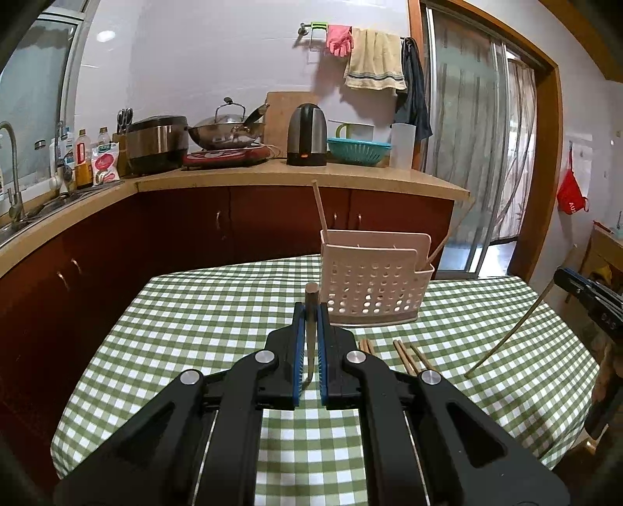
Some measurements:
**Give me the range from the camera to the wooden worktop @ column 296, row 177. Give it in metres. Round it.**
The wooden worktop @ column 296, row 177 sits about 0.64 metres away.

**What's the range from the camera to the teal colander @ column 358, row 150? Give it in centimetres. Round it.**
Somewhere near 88 centimetres.

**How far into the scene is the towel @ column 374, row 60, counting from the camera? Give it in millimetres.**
It's about 845 millimetres away.

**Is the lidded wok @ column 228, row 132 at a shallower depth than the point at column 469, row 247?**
Yes.

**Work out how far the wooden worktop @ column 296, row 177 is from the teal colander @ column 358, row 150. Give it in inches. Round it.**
~15 inches

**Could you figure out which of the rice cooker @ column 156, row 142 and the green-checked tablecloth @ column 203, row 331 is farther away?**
I'd go with the rice cooker.

